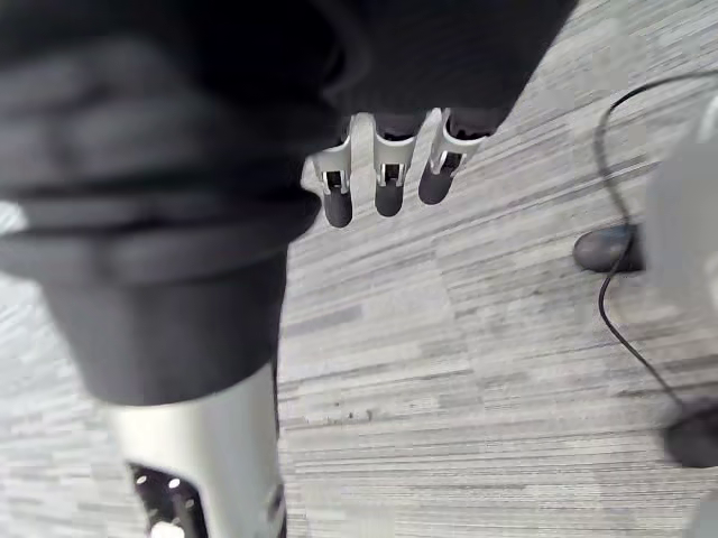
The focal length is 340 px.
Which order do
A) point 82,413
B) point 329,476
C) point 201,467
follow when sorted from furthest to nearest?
point 82,413 > point 329,476 > point 201,467

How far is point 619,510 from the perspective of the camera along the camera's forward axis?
471mm

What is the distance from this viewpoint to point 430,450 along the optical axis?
597mm

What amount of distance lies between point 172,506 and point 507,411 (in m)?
0.567

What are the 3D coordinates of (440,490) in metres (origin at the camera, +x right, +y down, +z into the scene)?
(0.160, 0.368, 0.595)

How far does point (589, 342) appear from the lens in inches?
18.62

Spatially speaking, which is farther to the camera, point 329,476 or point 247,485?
point 329,476

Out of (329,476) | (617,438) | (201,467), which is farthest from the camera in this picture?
(329,476)

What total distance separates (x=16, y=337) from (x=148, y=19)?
1.997 meters

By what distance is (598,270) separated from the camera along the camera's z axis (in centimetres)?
46.0

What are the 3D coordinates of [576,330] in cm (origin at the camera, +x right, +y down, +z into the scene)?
(32.2, 6.9, 48.0)

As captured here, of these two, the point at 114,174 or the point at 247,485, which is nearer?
the point at 114,174

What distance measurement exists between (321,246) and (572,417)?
501 millimetres

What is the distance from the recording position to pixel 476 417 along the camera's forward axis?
55.6 centimetres

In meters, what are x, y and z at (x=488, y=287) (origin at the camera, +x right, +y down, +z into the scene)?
(0.219, 0.010, 0.532)

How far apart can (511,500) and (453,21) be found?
669 mm

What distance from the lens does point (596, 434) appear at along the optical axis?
0.478m

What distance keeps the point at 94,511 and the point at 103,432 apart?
1.128ft

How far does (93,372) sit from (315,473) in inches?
30.27

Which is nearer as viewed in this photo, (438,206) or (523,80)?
(523,80)

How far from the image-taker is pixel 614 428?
1.531ft

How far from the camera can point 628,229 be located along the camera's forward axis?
43.7 centimetres

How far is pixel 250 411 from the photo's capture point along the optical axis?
0.066 m
